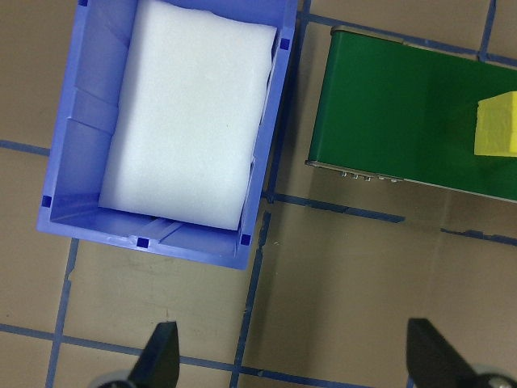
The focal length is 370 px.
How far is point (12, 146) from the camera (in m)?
0.485
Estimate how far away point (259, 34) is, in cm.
45.7
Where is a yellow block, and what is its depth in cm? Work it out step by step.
Position in the image: (498, 124)
Edge pixels: (495, 96), (495, 156)
Span in pixels = 156 - 96 = 60 px
Real span ≈ 6.4 cm
Depth = focal length × real span / span in pixels = 370 × 6.4 / 60 = 39.5 cm
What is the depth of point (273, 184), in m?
0.496
